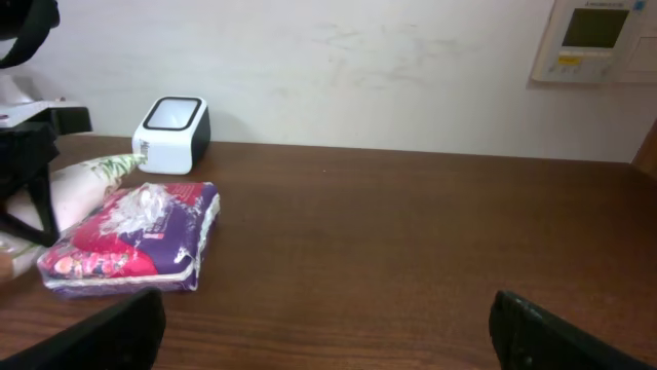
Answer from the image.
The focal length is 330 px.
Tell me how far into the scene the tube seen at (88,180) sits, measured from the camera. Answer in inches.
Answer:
12.9 in.
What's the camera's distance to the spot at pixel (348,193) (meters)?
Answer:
The spot at pixel (348,193) sits about 0.485 m away.
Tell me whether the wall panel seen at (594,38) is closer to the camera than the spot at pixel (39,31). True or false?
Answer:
false
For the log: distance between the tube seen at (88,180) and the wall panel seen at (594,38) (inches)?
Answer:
28.8 in
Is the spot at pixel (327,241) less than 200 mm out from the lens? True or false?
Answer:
false
